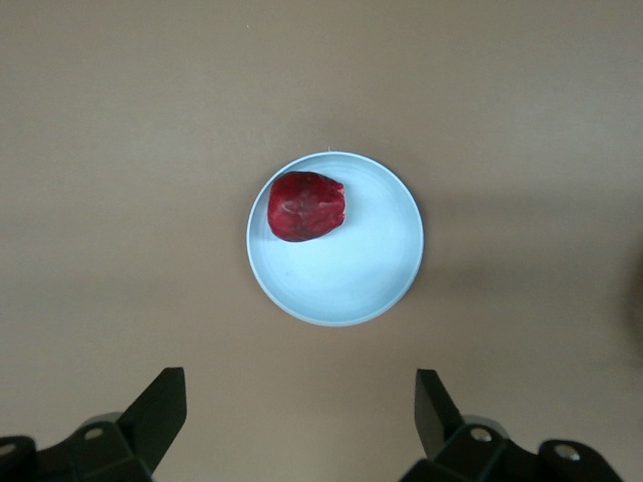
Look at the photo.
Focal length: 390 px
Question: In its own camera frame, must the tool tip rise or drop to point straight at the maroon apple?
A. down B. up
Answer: B.

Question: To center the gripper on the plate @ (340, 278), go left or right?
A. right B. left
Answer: A.

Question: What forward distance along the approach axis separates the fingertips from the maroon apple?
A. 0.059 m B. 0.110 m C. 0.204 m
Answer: C.

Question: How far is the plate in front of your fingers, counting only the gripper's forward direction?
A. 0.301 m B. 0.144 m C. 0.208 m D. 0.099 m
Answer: A.

